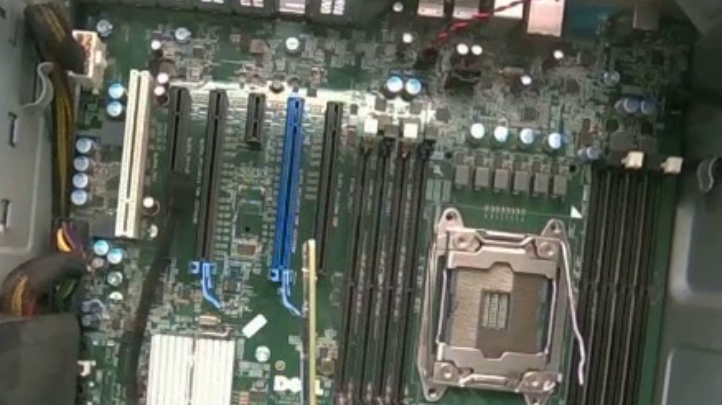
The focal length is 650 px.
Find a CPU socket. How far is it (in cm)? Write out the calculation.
Pixel: (495, 288)
Opposite edges: (487, 389), (502, 232)
Span in the image = sqrt((502 - 487)^2 + (389 - 232)^2) = 158 px
True span: about 8.4 cm
Distance from the camera = focal length * true span / span in the image = 650 * 8.4 / 158 = 34.6 cm
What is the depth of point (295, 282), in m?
0.348
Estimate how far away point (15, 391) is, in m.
0.254
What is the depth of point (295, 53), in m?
0.345
